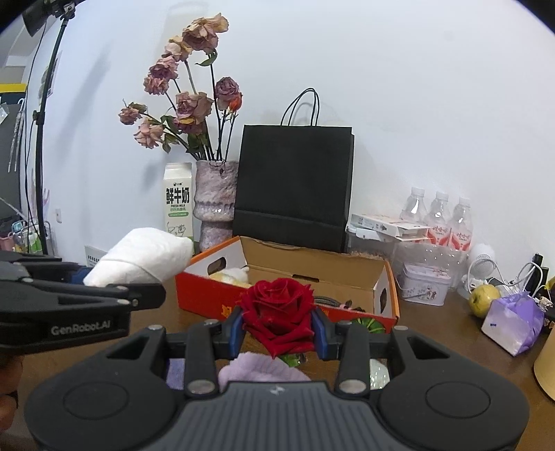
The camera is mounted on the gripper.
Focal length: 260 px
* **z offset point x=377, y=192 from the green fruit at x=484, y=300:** 20.3 centimetres
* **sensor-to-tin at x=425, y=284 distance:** 45.8 centimetres
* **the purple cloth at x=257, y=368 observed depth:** 22.4 centimetres
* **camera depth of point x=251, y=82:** 60.5 centimetres
